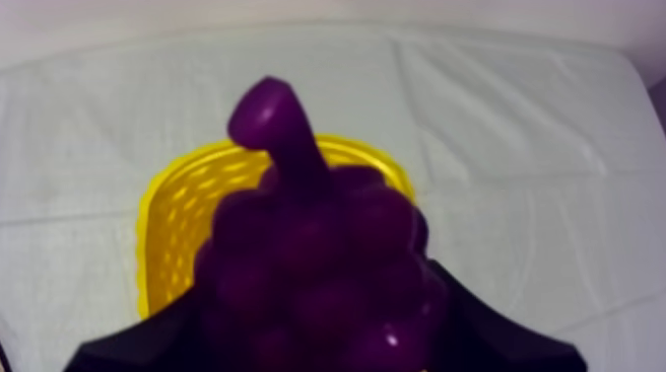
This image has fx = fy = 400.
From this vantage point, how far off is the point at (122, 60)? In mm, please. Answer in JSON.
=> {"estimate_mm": 378}
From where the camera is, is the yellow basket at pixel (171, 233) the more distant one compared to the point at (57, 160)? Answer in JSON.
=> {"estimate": false}
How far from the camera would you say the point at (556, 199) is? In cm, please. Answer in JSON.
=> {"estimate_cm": 40.0}
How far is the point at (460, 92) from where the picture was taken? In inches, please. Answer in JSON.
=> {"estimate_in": 16.7}
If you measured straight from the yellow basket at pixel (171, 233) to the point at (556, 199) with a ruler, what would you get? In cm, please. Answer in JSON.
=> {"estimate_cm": 39.5}
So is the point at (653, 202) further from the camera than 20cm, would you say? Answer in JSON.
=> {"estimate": true}
